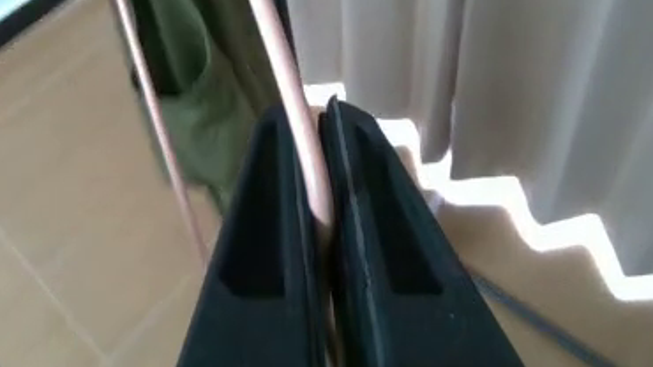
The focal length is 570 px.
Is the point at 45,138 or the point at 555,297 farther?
the point at 45,138

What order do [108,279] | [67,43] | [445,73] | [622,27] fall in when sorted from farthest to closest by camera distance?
[67,43] > [108,279] > [445,73] > [622,27]

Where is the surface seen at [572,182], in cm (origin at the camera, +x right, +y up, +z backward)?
(41.1, 0.3, -99.9)

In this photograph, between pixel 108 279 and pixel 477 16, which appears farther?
pixel 108 279

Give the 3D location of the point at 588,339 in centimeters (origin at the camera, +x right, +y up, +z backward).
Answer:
(43.7, -26.0, -102.0)

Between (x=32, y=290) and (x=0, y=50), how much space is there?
84.3 cm

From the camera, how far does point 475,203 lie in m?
1.174

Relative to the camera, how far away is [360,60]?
3.547ft

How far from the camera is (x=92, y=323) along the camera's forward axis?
119.0 cm

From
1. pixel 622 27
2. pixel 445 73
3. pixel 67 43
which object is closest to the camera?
pixel 622 27

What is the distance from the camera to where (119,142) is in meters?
1.409

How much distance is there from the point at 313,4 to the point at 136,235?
0.646 m

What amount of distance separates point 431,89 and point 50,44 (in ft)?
3.979

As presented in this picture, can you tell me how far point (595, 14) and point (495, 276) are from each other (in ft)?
1.749

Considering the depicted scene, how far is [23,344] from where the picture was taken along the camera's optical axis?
46.82 inches

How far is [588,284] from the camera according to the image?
41.97 inches

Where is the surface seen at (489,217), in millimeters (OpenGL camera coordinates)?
(317, -66, -1157)

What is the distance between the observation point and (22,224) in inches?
52.71

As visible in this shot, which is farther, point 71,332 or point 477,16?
point 71,332

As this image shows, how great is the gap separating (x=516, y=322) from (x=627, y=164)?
1.100 feet

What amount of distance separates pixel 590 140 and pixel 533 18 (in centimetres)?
23.2

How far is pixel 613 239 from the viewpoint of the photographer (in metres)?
1.076

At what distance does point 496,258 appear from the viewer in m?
1.114
